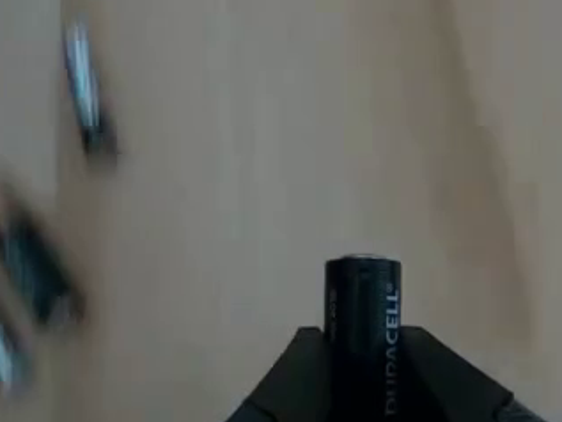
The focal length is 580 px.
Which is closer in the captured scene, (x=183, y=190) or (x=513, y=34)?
(x=183, y=190)

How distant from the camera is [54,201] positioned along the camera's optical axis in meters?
0.181

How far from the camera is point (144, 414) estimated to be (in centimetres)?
15.6

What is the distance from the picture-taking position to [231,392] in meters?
0.158

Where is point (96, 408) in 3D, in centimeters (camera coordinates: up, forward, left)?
(-5.5, 15.7, 5.1)

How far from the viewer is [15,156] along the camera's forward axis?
187 mm

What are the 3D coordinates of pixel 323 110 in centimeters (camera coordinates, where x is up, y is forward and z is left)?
(3.3, 19.3, -1.4)

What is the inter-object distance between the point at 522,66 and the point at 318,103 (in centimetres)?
7.2

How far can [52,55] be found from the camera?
0.660ft

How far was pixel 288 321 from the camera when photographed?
16.6 cm

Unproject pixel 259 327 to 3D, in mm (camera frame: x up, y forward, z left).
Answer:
(-34, 165, 6)

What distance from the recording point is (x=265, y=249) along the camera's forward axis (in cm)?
17.4

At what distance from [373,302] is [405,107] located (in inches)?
4.54

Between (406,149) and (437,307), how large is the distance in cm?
5.2

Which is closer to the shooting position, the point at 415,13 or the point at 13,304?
the point at 13,304

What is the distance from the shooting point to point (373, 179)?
183 millimetres

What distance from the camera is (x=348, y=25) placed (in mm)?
206

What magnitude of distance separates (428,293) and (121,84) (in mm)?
121

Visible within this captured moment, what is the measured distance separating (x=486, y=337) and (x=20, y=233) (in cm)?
13.8

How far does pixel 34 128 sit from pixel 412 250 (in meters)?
0.127

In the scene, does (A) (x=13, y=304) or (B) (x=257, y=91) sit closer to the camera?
(A) (x=13, y=304)
